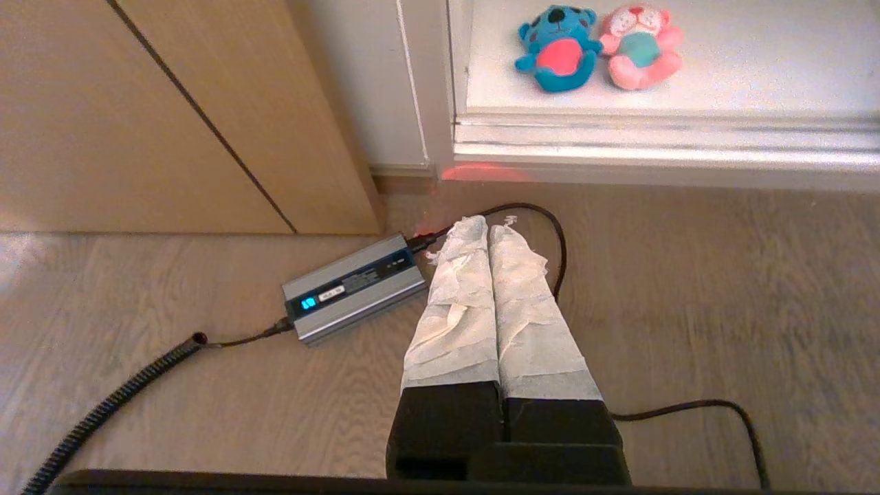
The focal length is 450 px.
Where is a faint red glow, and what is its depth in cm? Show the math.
Pixel: (482, 172)
Edges: (443, 171), (518, 171)
Span in pixels = 518 - 443 = 75 px
Actual span ≈ 14.4 cm
Depth = focal length * actual span / span in pixels = 450 * 14.4 / 75 = 86.4 cm
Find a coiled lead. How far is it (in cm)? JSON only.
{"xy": [103, 406], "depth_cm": 73.4}
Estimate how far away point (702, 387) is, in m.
0.687
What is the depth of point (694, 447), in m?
0.654
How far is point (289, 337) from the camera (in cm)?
77.4
